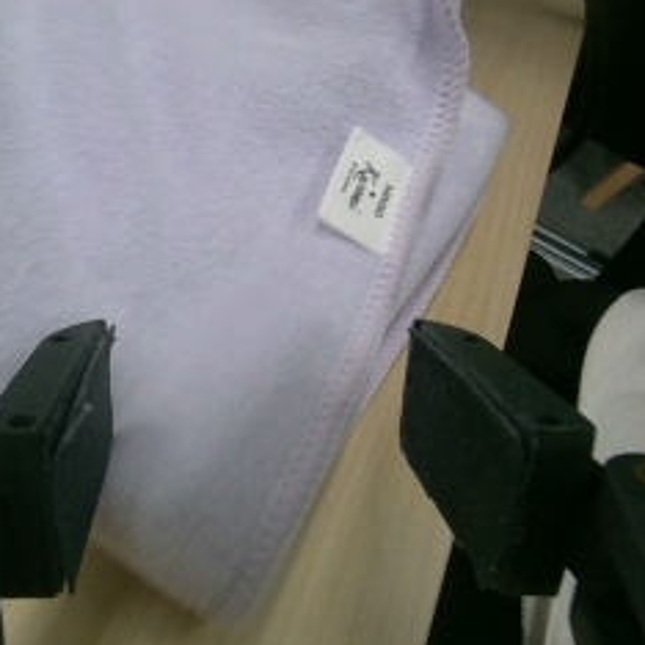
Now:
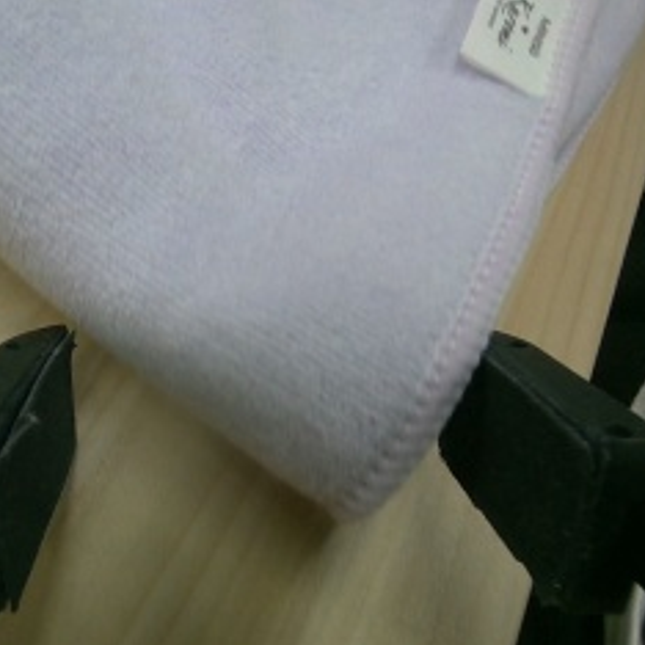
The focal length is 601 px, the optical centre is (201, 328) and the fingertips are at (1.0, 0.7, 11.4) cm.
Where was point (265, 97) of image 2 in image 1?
[148, 269]
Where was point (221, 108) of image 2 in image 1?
[110, 283]
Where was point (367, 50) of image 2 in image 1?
[240, 216]
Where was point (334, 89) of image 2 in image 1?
[208, 255]
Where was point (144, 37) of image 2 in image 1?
[47, 227]
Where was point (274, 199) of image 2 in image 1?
[153, 357]
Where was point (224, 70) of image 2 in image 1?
[112, 249]
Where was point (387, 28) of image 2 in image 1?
[259, 192]
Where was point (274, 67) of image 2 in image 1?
[155, 241]
